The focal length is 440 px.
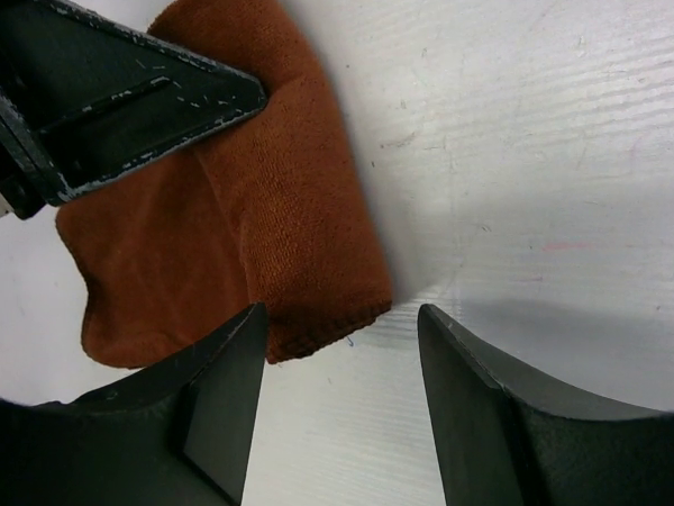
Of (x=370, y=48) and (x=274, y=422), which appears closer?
(x=370, y=48)

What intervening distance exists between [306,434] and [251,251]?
12.0 centimetres

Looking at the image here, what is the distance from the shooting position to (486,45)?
0.502 ft

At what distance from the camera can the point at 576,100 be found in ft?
0.458

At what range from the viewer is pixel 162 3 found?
24.8 cm

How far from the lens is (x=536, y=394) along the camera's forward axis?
0.241ft

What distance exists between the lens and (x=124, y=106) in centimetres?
15.7

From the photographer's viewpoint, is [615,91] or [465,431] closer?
[465,431]

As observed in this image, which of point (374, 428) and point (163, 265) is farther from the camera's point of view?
point (163, 265)

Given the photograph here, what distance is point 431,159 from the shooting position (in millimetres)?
171

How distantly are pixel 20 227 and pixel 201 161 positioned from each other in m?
0.325

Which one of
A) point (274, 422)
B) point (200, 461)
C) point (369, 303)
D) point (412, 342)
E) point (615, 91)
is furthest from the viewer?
point (274, 422)

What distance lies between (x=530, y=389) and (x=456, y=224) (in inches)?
3.92

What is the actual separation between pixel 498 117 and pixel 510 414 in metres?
0.118

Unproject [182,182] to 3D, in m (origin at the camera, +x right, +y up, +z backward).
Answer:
(-0.081, 0.037, -0.233)

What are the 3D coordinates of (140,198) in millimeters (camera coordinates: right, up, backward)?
(-111, 31, -252)

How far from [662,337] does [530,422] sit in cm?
10.8

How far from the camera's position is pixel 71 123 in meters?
0.150

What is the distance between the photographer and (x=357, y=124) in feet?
0.617

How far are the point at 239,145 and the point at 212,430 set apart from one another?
11.8 cm

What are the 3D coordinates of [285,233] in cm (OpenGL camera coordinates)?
(-1.9, 0.7, -16.4)

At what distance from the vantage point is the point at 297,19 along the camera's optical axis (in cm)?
19.8

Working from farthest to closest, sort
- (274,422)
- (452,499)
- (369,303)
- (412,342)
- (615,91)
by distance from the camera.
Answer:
(274,422) → (412,342) → (369,303) → (615,91) → (452,499)
